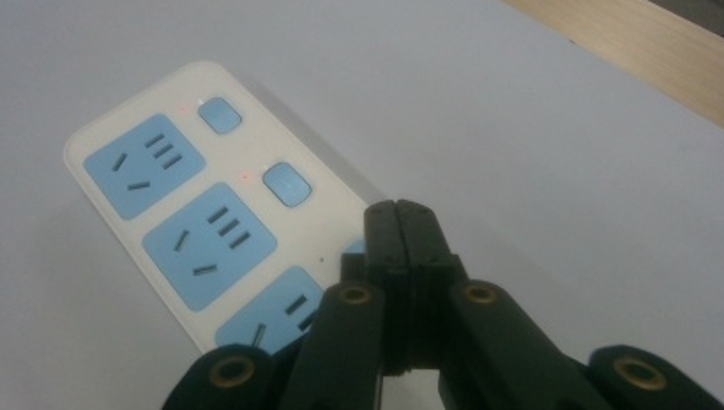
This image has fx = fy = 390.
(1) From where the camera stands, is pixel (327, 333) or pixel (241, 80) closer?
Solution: pixel (327, 333)
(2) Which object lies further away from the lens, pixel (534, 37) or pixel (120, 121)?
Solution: pixel (534, 37)
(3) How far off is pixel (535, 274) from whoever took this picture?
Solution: ~157 millimetres
